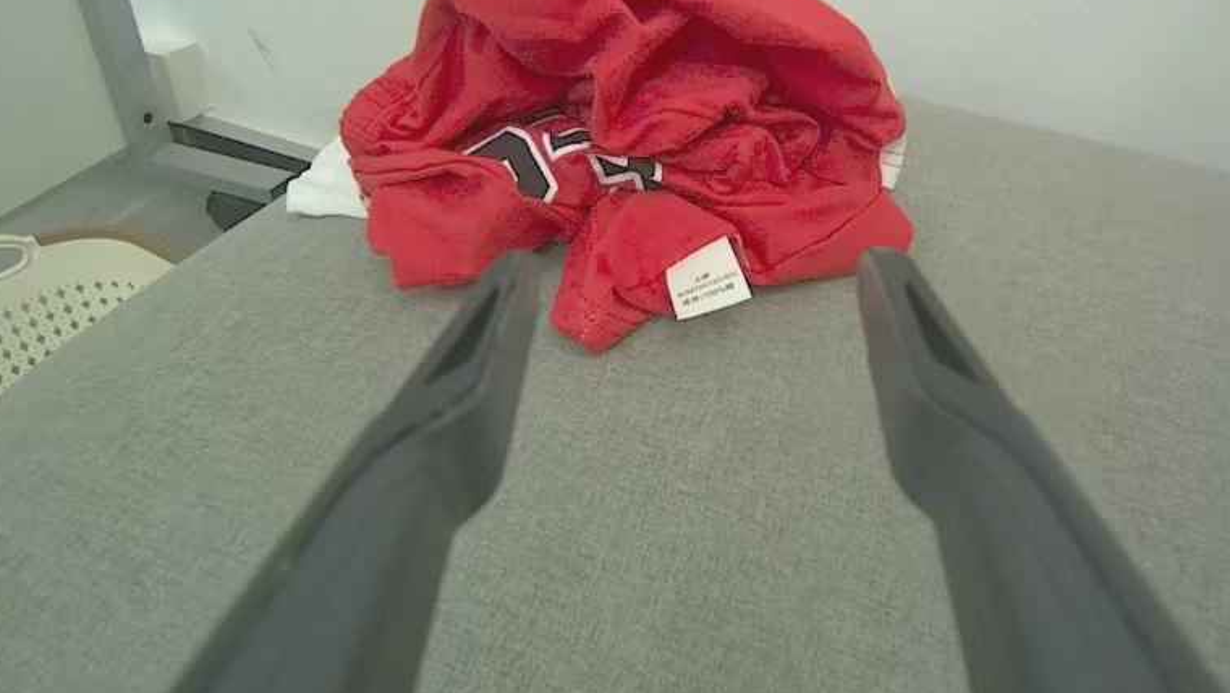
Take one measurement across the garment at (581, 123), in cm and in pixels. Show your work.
Actual size ≈ 19.9 cm
Opposite edges: (365, 190), (863, 37)
Apparent size = √((863 - 365)² + (190 - 37)²) = 521 px
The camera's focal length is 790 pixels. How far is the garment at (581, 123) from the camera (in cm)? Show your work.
Distance = focal length × actual size / apparent size = 790 × 19.9 / 521 = 30.2 cm
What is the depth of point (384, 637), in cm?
6.6
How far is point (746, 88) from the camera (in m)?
0.299
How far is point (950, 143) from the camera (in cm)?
42.6
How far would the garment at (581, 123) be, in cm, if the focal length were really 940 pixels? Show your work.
Distance = focal length × actual size / apparent size = 940 × 19.9 / 521 = 35.9 cm
